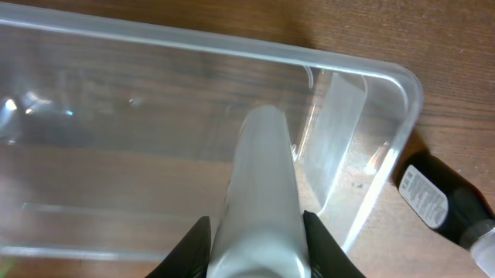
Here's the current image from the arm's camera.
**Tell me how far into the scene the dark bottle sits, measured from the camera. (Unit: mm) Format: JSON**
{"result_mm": 199}

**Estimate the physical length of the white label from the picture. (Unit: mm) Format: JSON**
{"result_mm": 52}

